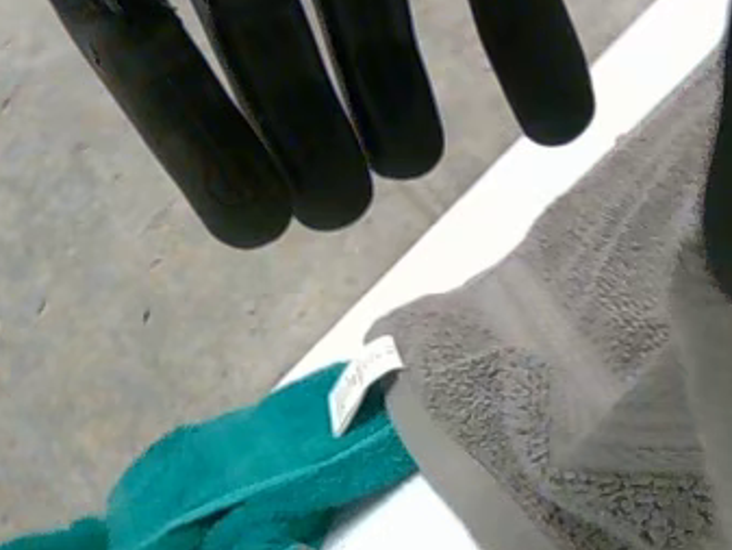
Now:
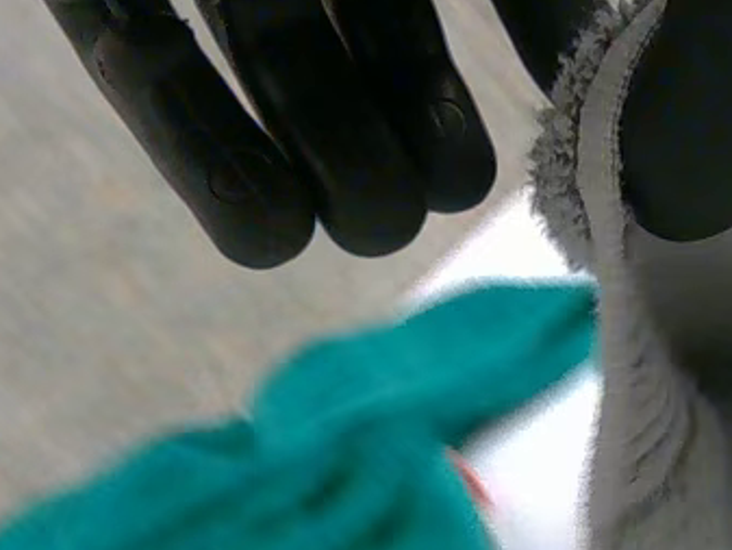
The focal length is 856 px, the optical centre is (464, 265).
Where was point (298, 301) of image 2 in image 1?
[171, 387]
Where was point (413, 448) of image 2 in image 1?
[262, 549]
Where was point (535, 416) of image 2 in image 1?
[389, 506]
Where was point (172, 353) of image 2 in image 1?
[34, 450]
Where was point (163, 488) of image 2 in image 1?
out of view
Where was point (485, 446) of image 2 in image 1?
[339, 542]
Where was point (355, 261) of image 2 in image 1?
[230, 343]
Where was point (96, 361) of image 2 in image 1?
out of view
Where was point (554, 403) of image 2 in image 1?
[409, 491]
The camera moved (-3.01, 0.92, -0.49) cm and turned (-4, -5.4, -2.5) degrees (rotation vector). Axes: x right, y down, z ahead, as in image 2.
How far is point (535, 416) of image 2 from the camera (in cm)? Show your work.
Match in image 1: (389, 506)
Lens distortion: small
Corrected for the turn = (389, 506) rotated by (4, 5.4, 2.5) degrees = (462, 440)
Disparity in x = 462 - 535 = -73 px
Pixels from centre = 462 - 464 = -2 px
Depth = (focal length × move right - pixels from centre × move ahead) / disparity = (856 × (-3.01) - (-2) × (-0.49)) / (-73) = (-2576.56 - 0.98) / (-73) = -2577.54 / (-73) = 35.3 cm
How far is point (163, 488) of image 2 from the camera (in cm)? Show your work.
Match in image 1: out of view, so can't triangulate
Depth ≈ 32.8 cm
